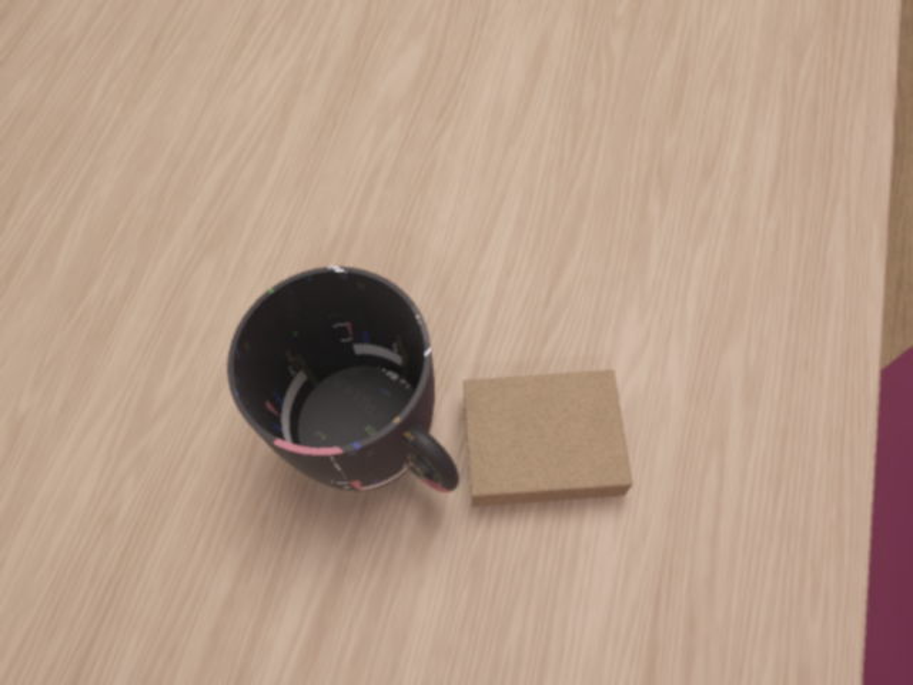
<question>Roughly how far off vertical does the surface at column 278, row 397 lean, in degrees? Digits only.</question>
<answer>6</answer>
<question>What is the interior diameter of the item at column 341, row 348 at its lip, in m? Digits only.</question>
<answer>0.089</answer>
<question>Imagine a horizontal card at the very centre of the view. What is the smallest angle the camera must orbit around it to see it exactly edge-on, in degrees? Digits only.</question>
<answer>66</answer>
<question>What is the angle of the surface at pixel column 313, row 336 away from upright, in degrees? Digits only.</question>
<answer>4</answer>
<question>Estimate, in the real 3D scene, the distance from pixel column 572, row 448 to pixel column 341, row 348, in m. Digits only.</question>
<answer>0.144</answer>
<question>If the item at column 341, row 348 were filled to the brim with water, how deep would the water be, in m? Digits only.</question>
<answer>0.102</answer>
